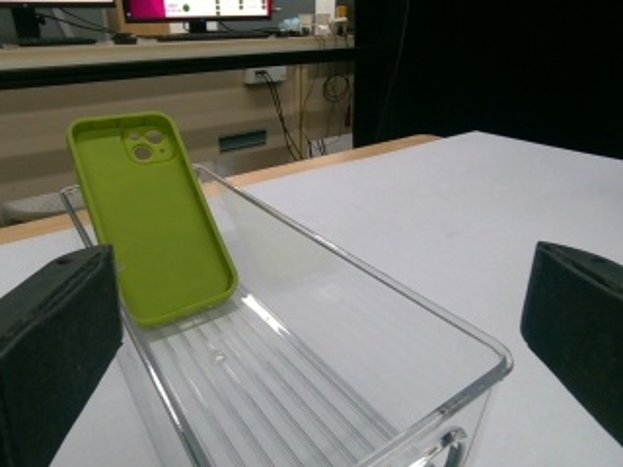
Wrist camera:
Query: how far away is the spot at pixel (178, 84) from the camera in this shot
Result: I'd say 138.4 centimetres.
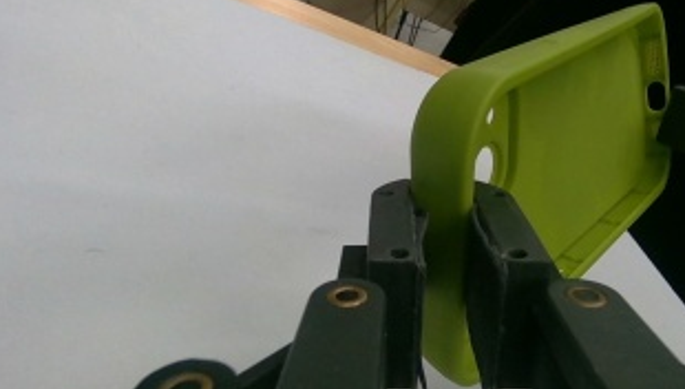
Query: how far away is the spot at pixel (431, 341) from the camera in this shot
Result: I'd say 10.1 centimetres.
